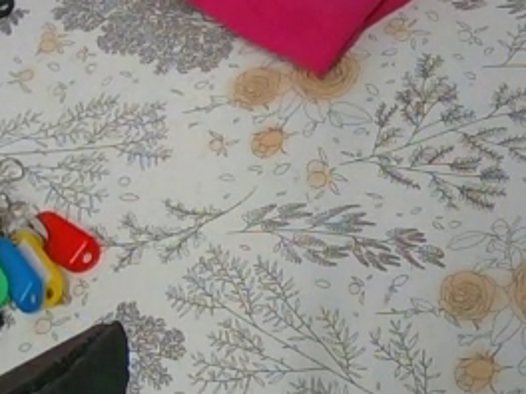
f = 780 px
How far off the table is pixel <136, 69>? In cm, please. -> 0.0
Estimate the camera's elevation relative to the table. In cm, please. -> 37.0
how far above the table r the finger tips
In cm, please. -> 22.7
